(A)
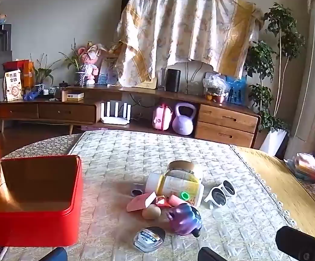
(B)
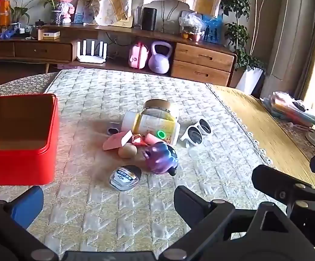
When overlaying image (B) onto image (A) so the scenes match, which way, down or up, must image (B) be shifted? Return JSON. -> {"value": "down"}
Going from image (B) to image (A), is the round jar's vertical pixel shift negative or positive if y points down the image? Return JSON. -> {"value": "positive"}
